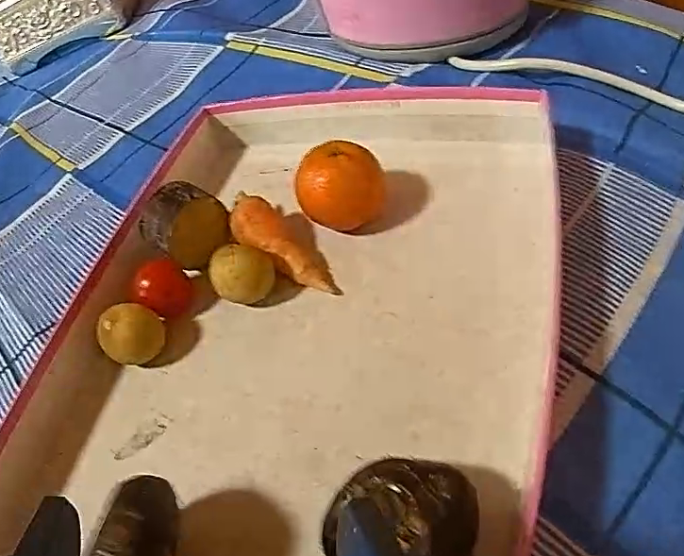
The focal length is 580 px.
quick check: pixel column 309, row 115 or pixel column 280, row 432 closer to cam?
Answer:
pixel column 280, row 432
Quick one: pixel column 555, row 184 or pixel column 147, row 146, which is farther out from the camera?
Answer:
pixel column 147, row 146
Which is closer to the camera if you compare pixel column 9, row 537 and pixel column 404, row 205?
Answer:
pixel column 9, row 537
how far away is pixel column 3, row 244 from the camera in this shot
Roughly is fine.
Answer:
0.34 m
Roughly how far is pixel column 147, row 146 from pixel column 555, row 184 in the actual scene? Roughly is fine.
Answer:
0.27 m
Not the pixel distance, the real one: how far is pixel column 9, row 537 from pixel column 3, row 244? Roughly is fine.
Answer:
0.22 m
